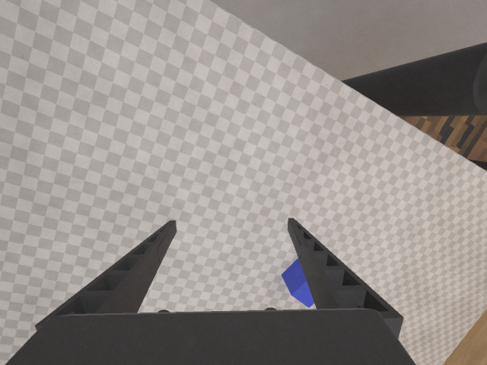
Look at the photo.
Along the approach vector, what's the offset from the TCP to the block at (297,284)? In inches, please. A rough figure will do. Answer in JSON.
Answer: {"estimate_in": 3}
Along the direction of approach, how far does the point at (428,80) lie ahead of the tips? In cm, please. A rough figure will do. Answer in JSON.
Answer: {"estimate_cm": 18}
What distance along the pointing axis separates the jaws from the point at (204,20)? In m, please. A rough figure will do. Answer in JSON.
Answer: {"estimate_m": 0.09}
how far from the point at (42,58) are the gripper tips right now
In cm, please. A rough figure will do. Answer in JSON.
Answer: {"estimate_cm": 22}
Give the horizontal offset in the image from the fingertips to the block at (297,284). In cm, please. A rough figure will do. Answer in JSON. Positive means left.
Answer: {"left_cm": -8}
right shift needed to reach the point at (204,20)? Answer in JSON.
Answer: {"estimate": false}
